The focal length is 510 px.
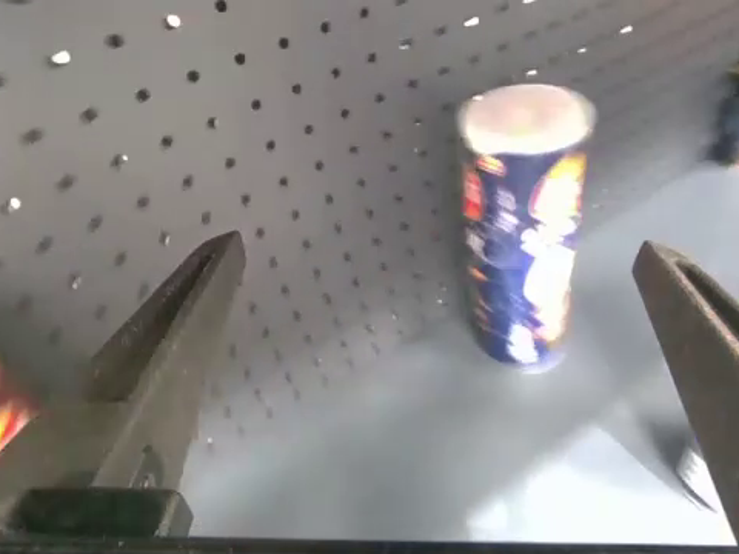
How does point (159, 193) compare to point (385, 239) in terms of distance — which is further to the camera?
point (385, 239)

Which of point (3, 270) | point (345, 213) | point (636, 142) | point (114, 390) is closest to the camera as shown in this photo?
point (114, 390)

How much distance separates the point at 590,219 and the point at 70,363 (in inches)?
17.88

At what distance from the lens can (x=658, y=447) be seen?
0.33 m

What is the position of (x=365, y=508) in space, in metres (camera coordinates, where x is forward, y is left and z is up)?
(0.333, 0.002, -0.155)

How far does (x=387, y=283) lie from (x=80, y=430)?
1.075 feet

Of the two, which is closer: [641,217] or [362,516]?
[362,516]

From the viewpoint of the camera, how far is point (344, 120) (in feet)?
1.01

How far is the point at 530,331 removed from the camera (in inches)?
14.65

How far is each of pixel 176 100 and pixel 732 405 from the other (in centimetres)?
25.8

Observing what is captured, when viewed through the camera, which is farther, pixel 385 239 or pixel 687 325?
pixel 385 239

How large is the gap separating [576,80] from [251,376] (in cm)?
33.9

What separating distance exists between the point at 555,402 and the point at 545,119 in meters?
0.21

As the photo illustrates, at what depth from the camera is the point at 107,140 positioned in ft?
0.81

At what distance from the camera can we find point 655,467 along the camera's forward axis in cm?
32.4

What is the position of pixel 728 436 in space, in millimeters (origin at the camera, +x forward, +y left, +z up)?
(84, -64, -28)

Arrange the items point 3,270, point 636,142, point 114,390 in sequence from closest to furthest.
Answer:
point 114,390 → point 3,270 → point 636,142

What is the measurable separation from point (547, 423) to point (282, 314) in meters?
0.21

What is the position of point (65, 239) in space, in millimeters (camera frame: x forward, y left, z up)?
(260, 152, 19)

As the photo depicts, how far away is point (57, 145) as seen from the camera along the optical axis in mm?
239

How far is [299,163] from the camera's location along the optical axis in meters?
0.31

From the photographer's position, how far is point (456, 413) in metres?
0.38

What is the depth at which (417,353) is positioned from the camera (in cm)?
42.9
